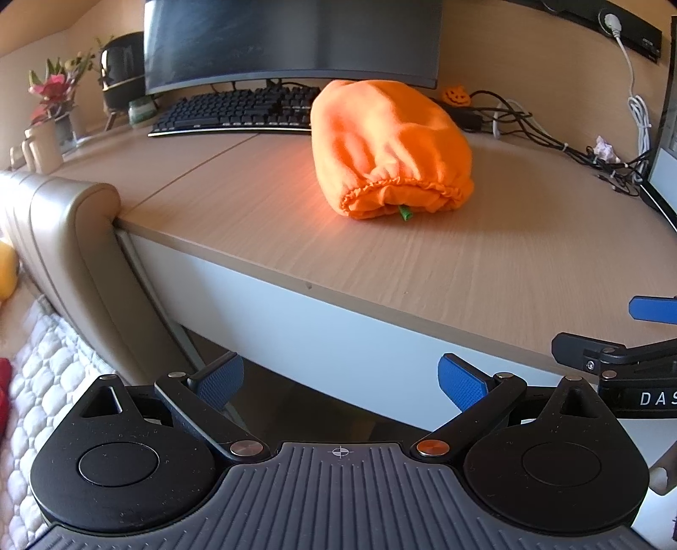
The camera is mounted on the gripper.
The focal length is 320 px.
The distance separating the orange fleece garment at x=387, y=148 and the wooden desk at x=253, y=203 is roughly 14 cm.
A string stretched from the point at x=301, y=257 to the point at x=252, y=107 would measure 41 cm.
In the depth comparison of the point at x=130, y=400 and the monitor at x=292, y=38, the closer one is the point at x=130, y=400.
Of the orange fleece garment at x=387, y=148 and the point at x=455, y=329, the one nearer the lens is the point at x=455, y=329.
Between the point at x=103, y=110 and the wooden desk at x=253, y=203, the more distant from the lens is the point at x=103, y=110.
